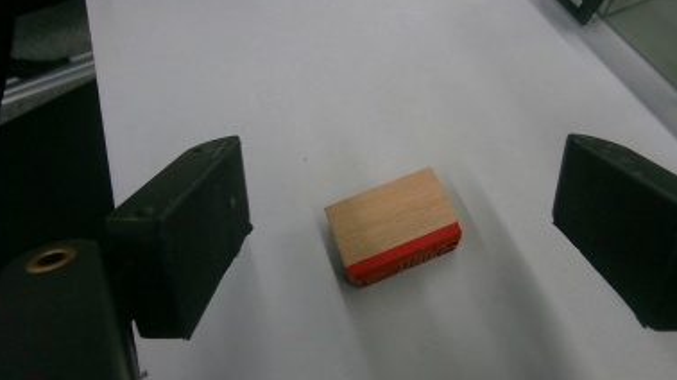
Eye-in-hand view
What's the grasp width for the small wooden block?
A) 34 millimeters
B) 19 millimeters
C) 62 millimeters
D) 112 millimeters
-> A
